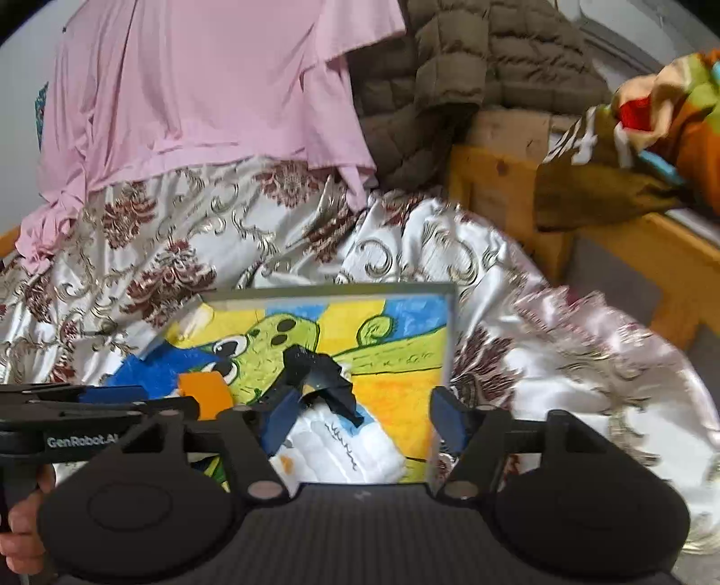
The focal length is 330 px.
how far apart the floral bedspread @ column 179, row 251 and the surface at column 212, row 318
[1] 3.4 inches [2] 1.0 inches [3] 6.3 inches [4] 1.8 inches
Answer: 3
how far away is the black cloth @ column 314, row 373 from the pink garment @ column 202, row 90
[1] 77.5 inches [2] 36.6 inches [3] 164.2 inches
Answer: 2
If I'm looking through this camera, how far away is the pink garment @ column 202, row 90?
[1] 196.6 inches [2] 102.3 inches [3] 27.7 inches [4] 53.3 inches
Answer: 3
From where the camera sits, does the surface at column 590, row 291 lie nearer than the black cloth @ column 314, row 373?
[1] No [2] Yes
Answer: 1
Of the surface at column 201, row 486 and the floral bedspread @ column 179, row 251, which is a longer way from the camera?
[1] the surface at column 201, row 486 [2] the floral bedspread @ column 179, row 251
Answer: 2
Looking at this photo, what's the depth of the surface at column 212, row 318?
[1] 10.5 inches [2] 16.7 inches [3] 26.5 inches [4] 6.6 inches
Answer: 2
